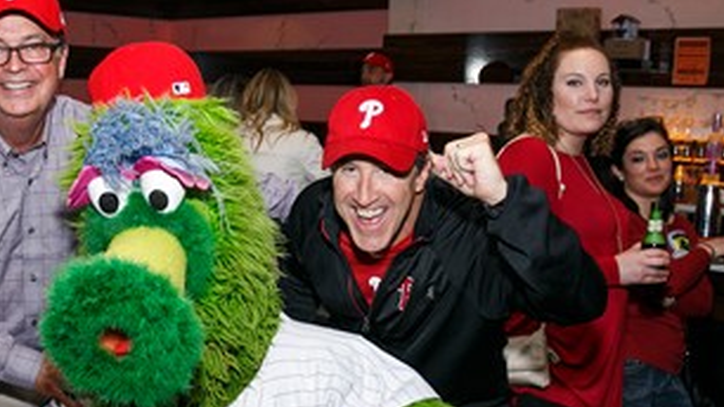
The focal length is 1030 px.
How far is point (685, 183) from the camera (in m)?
4.54
